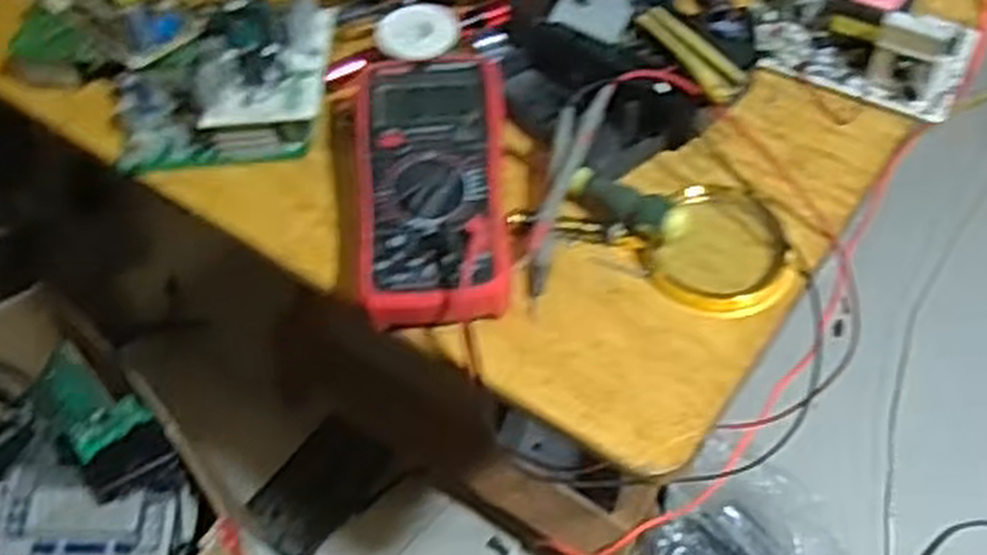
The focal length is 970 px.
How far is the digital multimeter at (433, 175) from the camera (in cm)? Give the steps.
Opposite edges: (421, 62), (437, 326)
Actual size ≈ 16.3 cm
Apparent size = √((437 - 421)² + (326 - 62)²) = 264 px
Depth = focal length · actual size / apparent size = 970 · 16.3 / 264 = 59.9 cm
